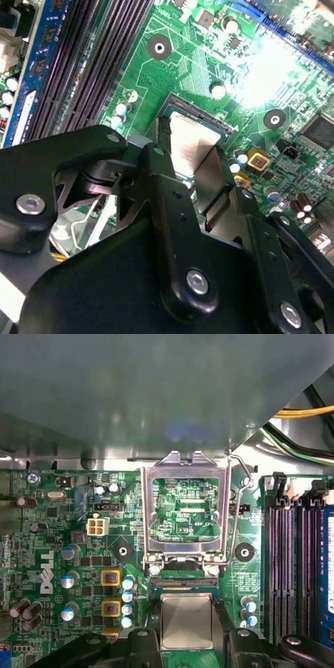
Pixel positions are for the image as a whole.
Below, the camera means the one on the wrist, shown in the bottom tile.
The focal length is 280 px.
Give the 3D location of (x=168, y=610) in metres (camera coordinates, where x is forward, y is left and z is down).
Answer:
(0.158, -0.001, 0.063)

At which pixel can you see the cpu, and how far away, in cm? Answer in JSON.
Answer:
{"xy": [187, 621], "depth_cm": 15.7}

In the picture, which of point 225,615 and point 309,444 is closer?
point 225,615

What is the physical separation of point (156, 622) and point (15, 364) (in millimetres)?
120

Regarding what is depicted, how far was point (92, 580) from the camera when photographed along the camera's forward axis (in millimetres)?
170

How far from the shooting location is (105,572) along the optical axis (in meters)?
0.163

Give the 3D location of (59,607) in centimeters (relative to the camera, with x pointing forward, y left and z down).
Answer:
(16.9, 6.6, 6.5)

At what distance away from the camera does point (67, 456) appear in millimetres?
172

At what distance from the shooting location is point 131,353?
6.0cm

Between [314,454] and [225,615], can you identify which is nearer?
[225,615]

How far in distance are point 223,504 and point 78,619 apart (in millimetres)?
113

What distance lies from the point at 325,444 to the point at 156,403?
14.8 centimetres

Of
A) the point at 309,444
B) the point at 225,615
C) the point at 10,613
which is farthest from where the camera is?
the point at 309,444

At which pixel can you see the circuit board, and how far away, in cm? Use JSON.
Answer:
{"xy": [73, 536], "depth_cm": 17.0}

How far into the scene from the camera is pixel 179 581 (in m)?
0.166

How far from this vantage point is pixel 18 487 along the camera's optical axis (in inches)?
6.76

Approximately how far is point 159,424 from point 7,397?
51mm

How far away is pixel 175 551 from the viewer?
6.50 inches

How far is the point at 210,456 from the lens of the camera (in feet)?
0.543
